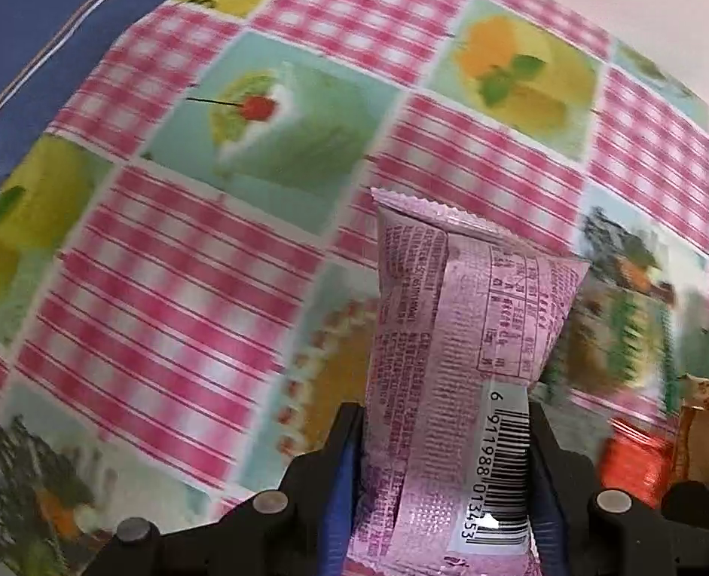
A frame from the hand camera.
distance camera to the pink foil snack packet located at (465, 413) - 4 in.
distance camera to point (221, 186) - 9 in.
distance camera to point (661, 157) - 11 in.
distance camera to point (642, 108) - 12 in.
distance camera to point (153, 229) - 9 in.
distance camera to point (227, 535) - 3 in.
